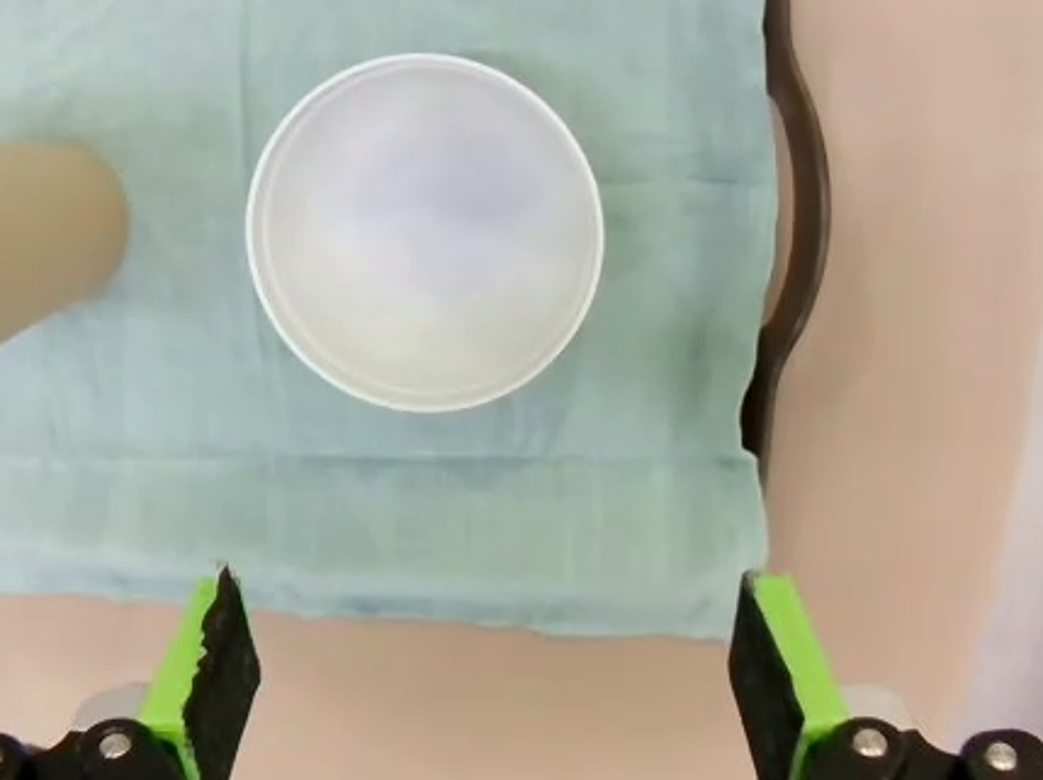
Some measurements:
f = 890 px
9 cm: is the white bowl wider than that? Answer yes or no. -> Yes
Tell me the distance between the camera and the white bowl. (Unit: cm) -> 31.3 cm
